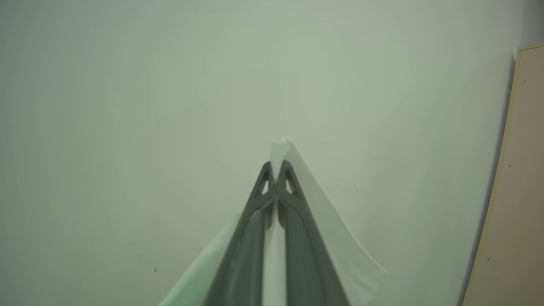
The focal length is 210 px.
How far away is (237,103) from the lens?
0.449 metres

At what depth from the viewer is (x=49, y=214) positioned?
0.286m

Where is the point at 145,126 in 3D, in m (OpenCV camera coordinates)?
(-0.248, -0.070, 0.399)

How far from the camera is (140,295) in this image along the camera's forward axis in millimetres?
348

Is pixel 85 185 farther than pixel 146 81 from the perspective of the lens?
No

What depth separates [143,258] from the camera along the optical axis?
34.4cm

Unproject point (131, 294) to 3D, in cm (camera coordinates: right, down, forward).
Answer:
(-24.3, 23.1, 34.3)

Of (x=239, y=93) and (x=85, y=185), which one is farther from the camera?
(x=239, y=93)

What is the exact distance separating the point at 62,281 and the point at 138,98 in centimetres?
33.3

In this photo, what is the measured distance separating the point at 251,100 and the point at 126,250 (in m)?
0.368

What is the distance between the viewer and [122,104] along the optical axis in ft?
1.276

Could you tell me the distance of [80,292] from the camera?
1.012 feet

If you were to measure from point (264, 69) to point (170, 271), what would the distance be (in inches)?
17.62

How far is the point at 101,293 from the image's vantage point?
1.058 ft

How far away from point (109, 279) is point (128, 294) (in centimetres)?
4.2

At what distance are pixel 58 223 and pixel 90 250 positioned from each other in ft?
0.206

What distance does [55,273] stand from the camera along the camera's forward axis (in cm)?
29.3

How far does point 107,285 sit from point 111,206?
136 millimetres

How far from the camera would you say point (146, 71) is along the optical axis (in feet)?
1.306

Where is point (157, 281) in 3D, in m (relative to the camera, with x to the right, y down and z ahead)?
(-0.202, 0.212, 0.355)
